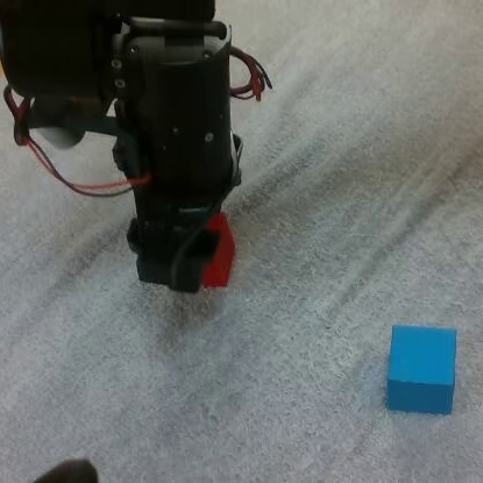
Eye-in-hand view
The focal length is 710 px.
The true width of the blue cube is 0.04 m.
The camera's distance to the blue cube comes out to 0.42 m.
